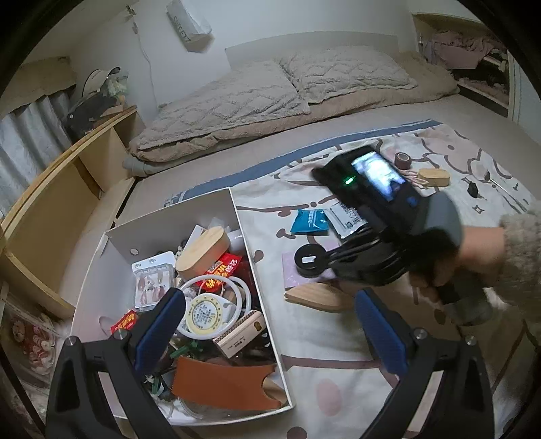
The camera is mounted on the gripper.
If I'm looking through this camera, how far away is the spot at (233, 138)?
A) 3530 mm
B) 711 mm
C) 2069 mm
D) 1213 mm
=> B)
does the spot at (422, 139) sit closer to the lens than the spot at (202, 391) does
A) No
B) Yes
=> A)
How much farther off is the spot at (271, 165) than the spot at (301, 202)?
A) 53 mm
B) 106 mm
=> B)
How far is the spot at (175, 89) from me, looking through this camera?
A) 839 mm
B) 1574 mm
=> A)
Depth reading at the spot at (360, 251)?
A) 365 mm
B) 177 mm
=> B)
dist the spot at (271, 165) to the spot at (175, 89)?
A) 409 mm
B) 837 mm
=> B)
